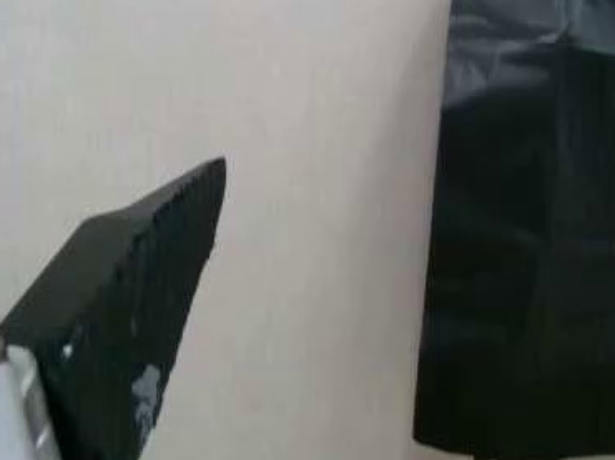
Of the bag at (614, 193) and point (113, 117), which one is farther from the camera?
Point (113, 117)
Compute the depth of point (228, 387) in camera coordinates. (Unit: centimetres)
49.6 centimetres
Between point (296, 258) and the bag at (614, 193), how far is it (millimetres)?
258 millimetres
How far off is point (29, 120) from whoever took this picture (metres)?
0.452 metres
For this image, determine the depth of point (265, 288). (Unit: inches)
18.8 inches
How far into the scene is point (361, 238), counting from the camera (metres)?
0.467 metres
